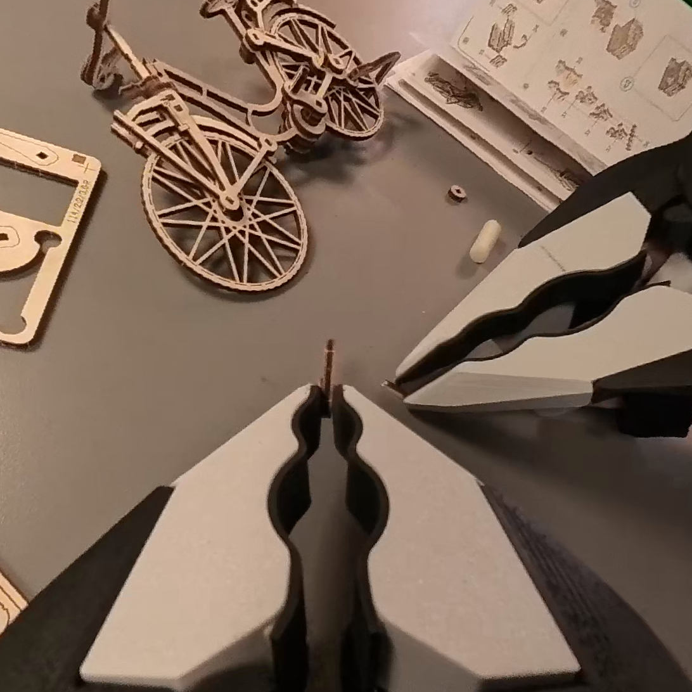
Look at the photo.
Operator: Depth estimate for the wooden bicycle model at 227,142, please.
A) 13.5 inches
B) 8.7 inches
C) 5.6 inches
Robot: B
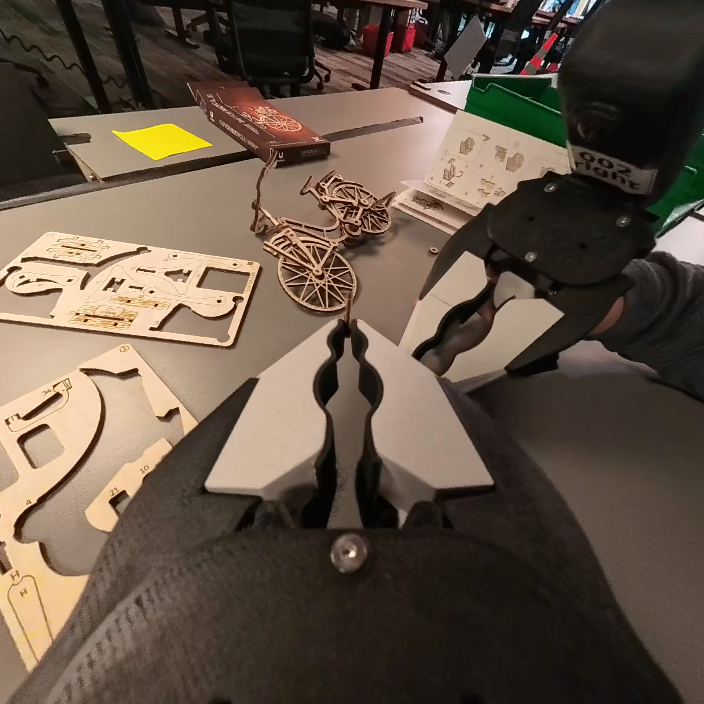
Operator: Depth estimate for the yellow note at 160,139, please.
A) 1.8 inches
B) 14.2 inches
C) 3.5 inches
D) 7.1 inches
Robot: B
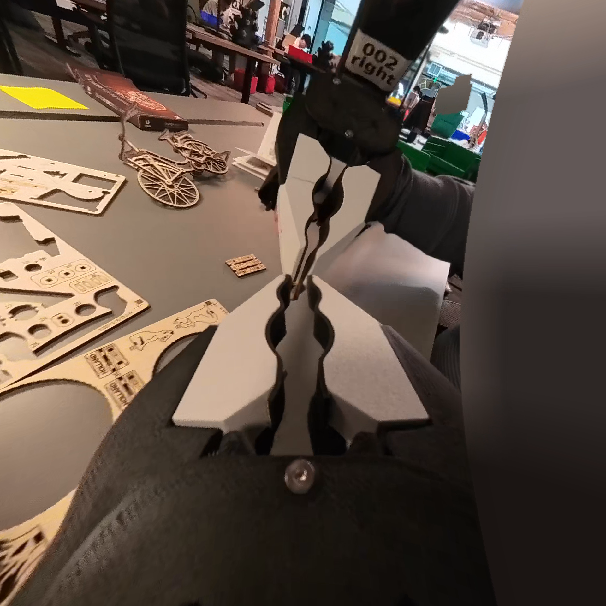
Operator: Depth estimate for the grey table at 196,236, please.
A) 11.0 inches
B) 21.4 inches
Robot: A
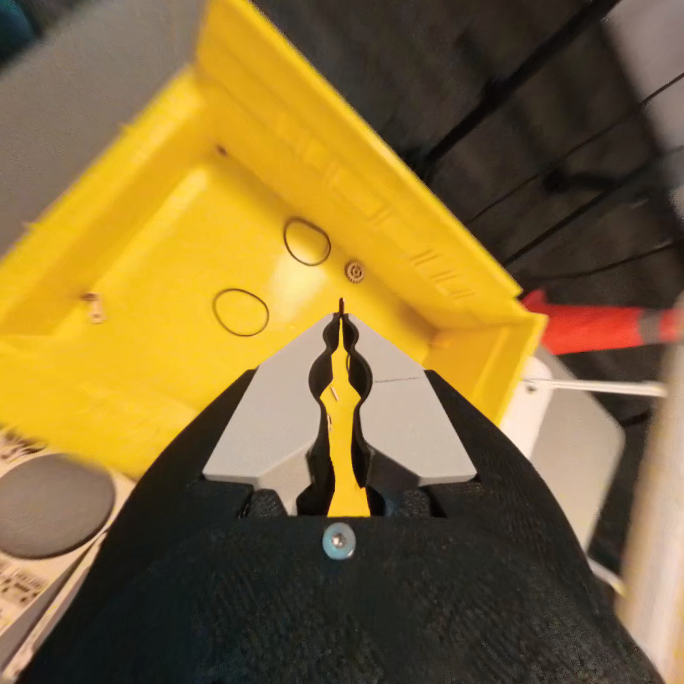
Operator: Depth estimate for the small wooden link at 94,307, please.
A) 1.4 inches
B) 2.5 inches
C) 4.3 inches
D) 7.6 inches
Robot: D
